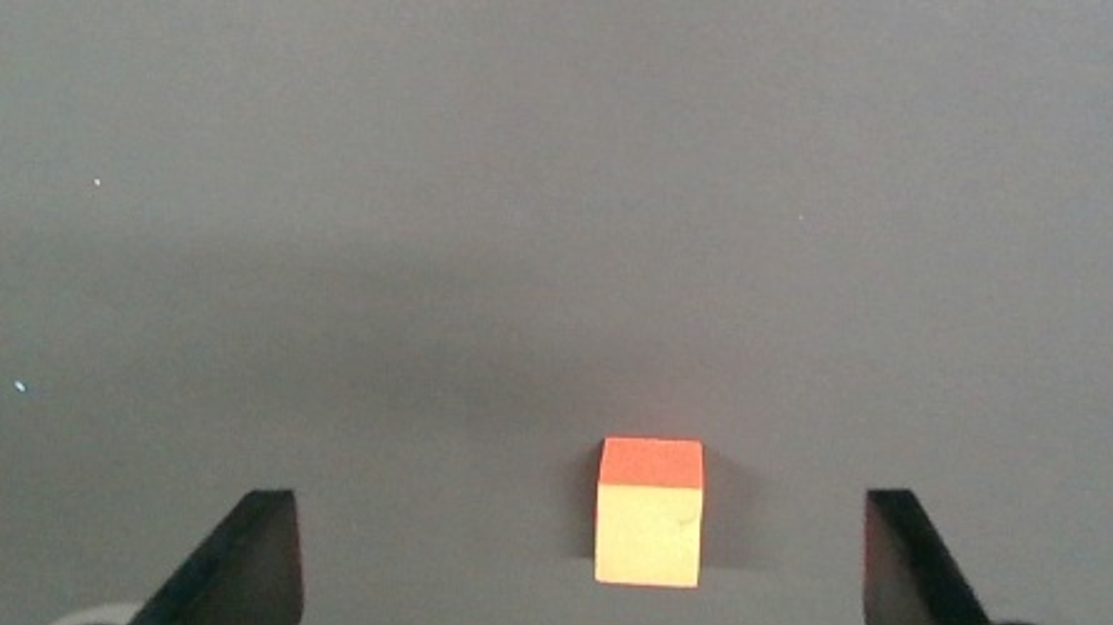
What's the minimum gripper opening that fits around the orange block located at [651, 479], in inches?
approx. 2 in
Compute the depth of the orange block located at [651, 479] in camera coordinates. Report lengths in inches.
approx. 22 in
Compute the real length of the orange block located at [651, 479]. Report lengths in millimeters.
approx. 83 mm
